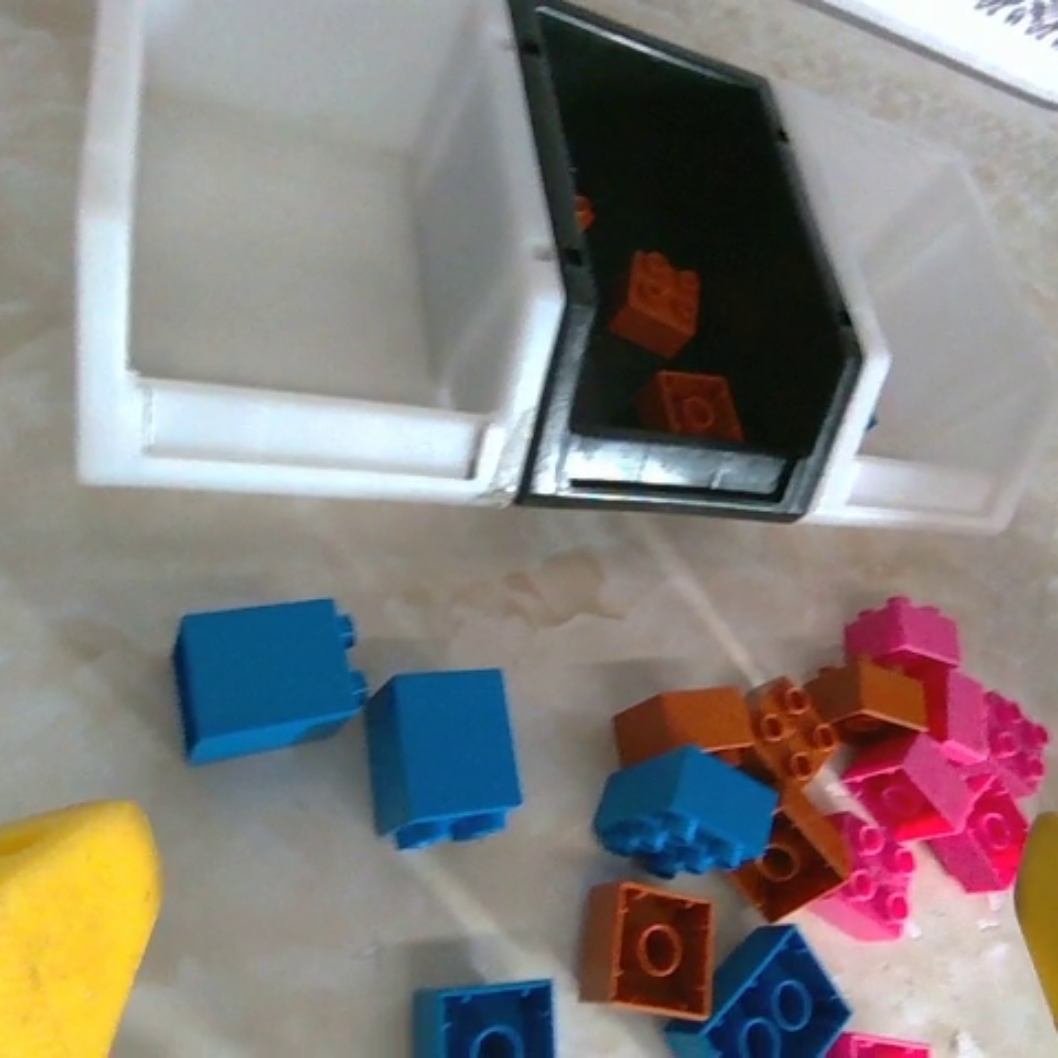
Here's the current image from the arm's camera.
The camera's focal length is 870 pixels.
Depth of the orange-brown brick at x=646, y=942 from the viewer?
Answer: Its depth is about 9.8 in.
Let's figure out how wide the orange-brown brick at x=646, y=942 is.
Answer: Close to 1.5 in.
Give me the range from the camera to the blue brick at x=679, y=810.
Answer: 9.2 in from the camera.
